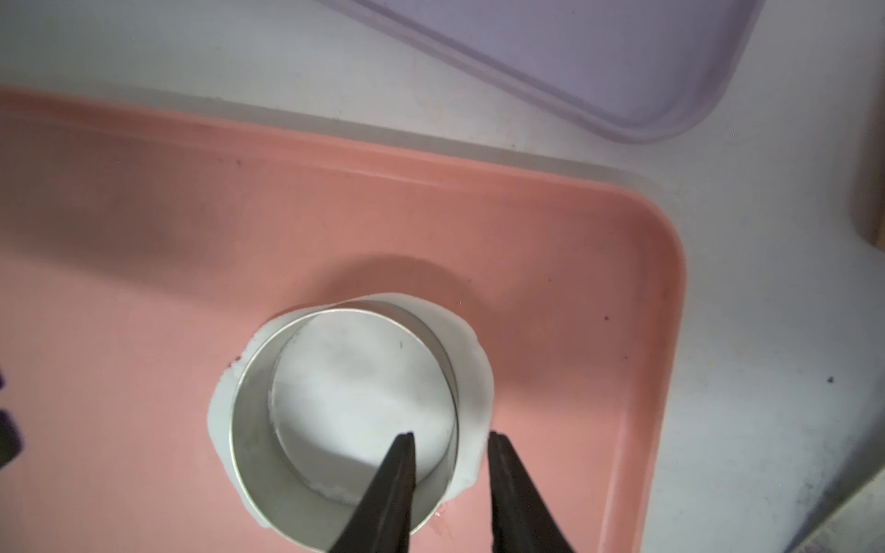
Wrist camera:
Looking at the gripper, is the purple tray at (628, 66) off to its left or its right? right
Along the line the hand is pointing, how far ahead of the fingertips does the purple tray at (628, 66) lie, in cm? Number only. 9.6
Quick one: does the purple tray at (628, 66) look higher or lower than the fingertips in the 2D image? higher
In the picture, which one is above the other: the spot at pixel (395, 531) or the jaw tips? the jaw tips
